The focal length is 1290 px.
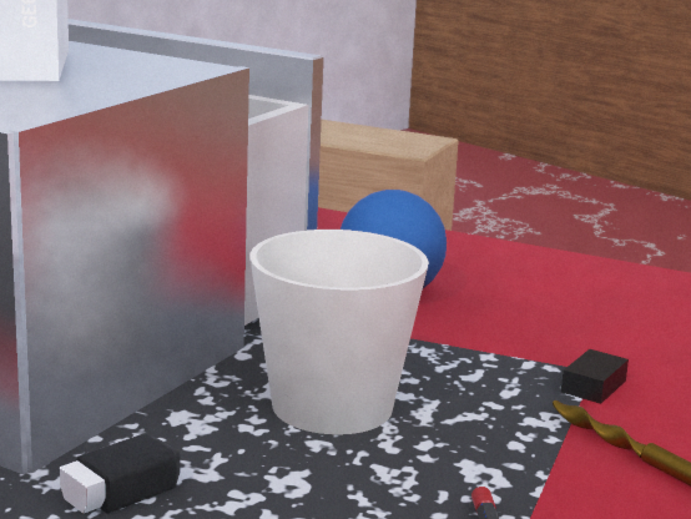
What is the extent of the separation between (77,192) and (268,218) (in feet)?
0.607

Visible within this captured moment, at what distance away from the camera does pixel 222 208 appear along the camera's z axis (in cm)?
67.0

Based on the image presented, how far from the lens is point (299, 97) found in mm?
748

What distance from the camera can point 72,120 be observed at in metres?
0.551

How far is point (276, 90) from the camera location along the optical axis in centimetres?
75.5

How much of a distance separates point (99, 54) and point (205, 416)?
20.4 cm

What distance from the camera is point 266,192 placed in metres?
0.725

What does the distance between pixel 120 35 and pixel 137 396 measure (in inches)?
10.53

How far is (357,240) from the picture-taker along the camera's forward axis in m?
0.664

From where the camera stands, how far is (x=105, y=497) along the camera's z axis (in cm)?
54.3

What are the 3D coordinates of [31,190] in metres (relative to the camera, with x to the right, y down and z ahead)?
(-0.132, -0.029, 0.537)

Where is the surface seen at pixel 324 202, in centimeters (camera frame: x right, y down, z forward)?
(-4.0, -10.9, 248.7)

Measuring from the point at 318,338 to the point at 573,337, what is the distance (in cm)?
21.3

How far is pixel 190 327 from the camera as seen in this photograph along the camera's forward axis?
26.21 inches

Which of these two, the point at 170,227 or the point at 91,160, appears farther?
the point at 170,227
